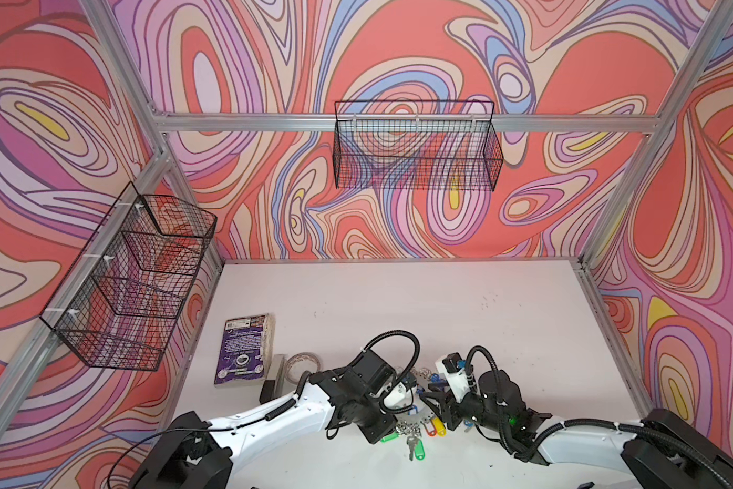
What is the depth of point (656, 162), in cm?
97.6
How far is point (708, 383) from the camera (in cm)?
79.8
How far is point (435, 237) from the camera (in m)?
1.235
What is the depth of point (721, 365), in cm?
77.6
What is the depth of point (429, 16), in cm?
79.3
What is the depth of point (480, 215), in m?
1.171
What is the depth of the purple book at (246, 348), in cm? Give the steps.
Real size ≈ 14.0 cm
Opposite edges: (220, 347), (272, 350)
Size in pixels = sqrt((272 - 220)^2 + (350 - 347)^2) = 52 px
Focal length ≈ 390 px
Distance from the camera = focal length * real size / size in pixels = 390 * 14.0 / 52 = 105.0 cm
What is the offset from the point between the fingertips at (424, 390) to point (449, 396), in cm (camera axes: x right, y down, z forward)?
4.2, -0.8, -8.8
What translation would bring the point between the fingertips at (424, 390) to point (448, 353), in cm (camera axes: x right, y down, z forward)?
4.2, -9.4, -7.7
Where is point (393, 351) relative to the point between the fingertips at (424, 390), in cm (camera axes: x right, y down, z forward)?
-6.9, -10.5, -13.2
